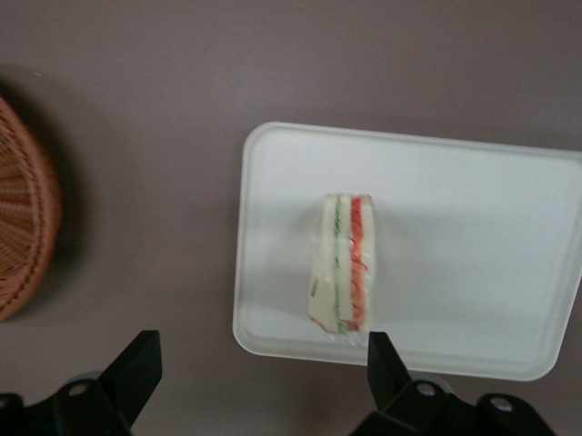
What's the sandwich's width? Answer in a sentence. I'd say 2.3 inches.
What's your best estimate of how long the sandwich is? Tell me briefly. Roughly 5.7 inches.
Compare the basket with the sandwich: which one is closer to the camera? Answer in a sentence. It looks like the sandwich is nearer.
